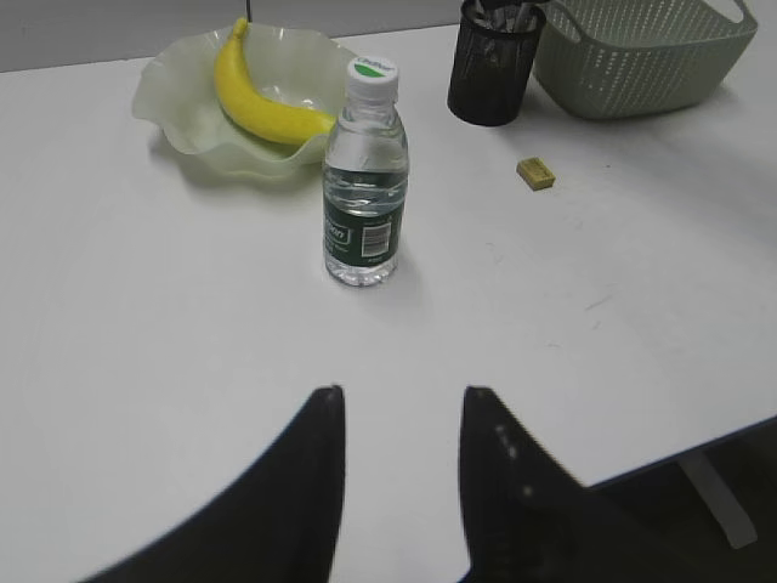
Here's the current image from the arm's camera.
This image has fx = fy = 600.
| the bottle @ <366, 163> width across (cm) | 5.5 |
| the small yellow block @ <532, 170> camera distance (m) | 0.554 |
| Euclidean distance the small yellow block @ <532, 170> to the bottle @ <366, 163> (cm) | 23.2 |
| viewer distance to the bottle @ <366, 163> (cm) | 37.6 |
